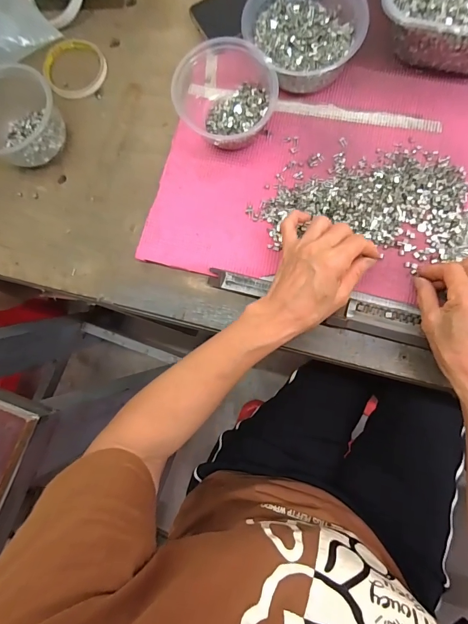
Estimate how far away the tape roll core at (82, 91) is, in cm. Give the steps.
Opposite edges: (42, 67), (107, 67)
Real span ~ 8.7 cm
Apparent span = 107 - 42 = 65 px
Focal length ~ 360 px
Distance = focal length * real span / apparent span = 360 * 8.7 / 65 = 48.2 cm
